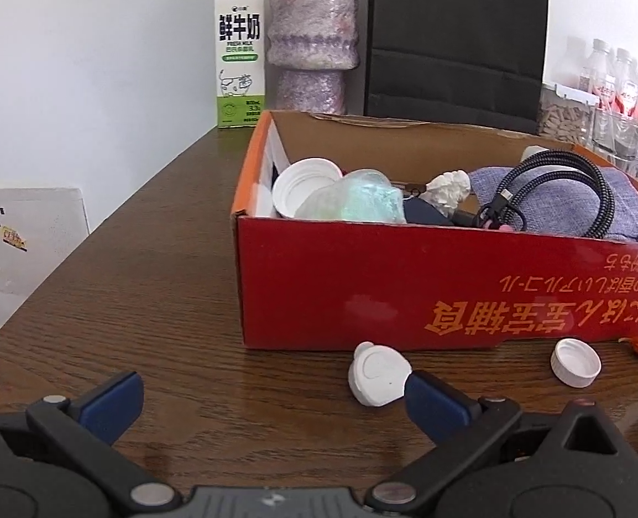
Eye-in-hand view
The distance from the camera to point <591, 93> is 21.3 inches.
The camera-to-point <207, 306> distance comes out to 8.9 inches.
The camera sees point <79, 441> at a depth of 2.7 inches.
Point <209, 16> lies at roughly 23.3 inches from the camera.
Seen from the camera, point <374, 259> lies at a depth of 6.4 inches.
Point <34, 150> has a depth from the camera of 28.8 inches.
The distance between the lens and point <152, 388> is 6.7 inches.
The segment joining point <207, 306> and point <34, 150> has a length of 31.6 inches.
